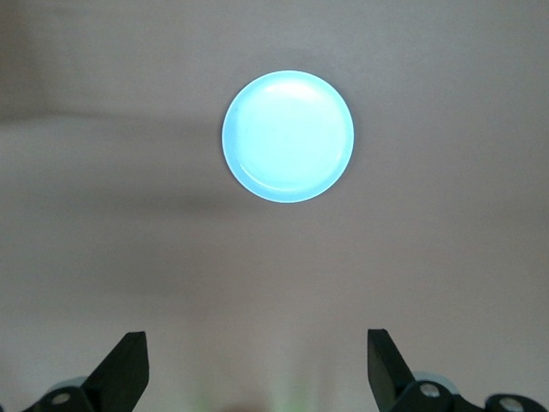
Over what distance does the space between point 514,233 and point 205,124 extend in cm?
51.1

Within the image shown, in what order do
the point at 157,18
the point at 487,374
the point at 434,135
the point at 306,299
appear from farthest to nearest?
the point at 487,374 > the point at 306,299 > the point at 434,135 > the point at 157,18

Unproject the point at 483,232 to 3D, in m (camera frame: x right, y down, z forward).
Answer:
(0.333, 0.041, 0.584)

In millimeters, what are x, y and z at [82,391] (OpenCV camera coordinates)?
(-55, 53, 108)

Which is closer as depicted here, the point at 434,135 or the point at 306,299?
the point at 434,135

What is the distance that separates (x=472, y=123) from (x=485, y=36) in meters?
0.12

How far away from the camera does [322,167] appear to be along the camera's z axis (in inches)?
21.44

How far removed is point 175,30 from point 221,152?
0.561 feet

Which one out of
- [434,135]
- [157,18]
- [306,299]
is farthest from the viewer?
[306,299]

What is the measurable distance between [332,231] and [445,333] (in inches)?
11.14

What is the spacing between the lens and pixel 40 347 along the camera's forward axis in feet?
2.07

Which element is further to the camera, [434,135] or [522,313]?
[522,313]

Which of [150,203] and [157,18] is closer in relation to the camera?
[157,18]

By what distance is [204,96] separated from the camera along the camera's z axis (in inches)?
20.19

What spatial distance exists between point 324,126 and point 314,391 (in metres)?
0.47

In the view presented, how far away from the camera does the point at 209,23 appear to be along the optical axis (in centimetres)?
48.4

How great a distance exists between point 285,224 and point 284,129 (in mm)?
143

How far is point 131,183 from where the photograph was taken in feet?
1.80

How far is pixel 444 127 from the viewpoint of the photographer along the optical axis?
0.53 meters

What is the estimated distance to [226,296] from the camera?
0.61 m

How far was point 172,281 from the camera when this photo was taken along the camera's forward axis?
59.7 centimetres

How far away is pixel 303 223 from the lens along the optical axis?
1.880ft

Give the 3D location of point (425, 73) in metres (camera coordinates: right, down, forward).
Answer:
(0.209, -0.183, 0.509)
